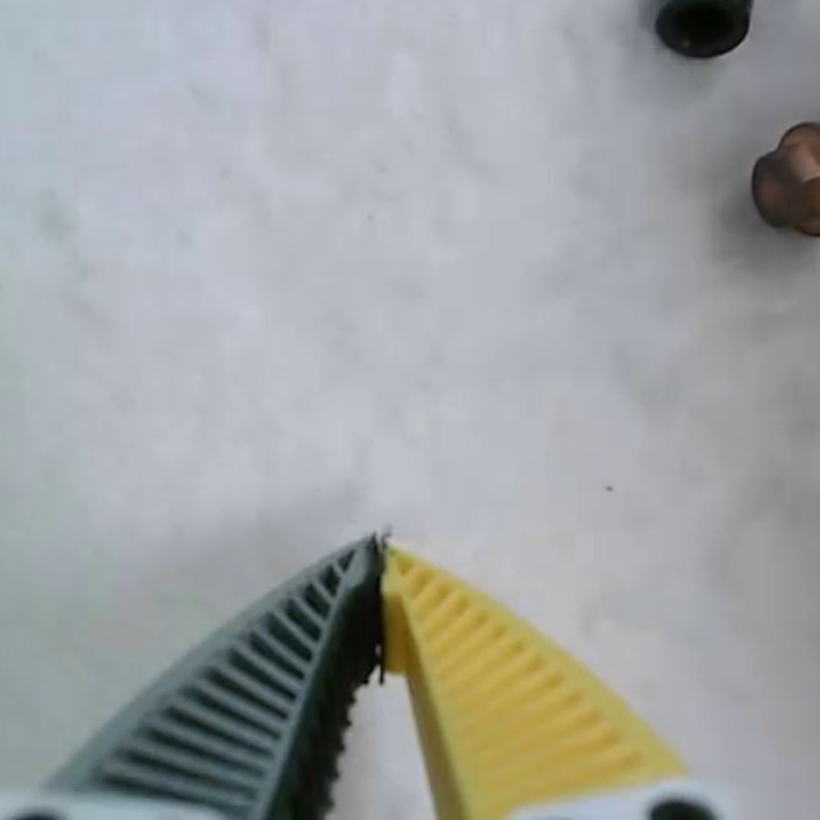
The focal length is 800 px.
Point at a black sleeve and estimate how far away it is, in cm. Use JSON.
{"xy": [702, 2], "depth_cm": 16.2}
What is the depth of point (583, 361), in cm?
15.4
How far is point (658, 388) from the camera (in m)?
0.152
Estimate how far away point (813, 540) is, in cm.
14.4
